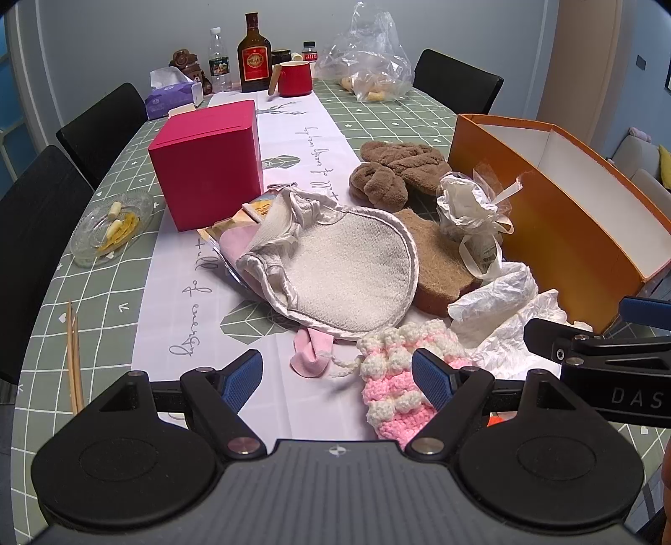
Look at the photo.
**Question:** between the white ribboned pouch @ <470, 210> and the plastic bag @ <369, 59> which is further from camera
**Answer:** plastic bag

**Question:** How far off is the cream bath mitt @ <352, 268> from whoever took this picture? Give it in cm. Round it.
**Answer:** 28

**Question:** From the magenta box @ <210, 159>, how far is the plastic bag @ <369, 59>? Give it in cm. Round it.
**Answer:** 54

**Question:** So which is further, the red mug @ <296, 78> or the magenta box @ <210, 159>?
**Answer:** red mug

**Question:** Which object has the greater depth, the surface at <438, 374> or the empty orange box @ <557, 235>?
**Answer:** empty orange box @ <557, 235>

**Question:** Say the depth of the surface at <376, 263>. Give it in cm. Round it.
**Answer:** 28

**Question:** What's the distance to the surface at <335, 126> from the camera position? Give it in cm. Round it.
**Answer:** 56

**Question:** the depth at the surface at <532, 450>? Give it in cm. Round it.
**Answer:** 5

